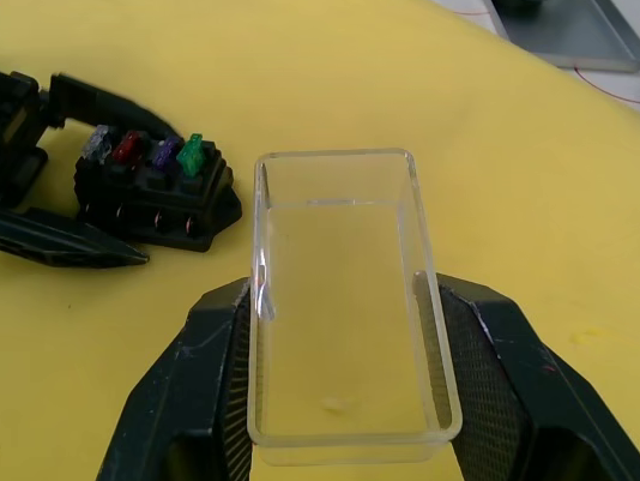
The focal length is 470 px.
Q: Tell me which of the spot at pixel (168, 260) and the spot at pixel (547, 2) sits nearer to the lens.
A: The spot at pixel (168, 260)
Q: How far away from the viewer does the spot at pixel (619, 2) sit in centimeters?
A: 45 centimeters
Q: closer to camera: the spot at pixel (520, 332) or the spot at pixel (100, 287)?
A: The spot at pixel (520, 332)
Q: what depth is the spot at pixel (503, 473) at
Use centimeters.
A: 6 centimeters
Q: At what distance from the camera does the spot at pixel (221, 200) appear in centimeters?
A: 21 centimeters
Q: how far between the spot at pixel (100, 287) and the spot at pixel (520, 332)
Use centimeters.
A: 17 centimeters
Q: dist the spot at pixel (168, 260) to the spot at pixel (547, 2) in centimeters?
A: 43 centimeters
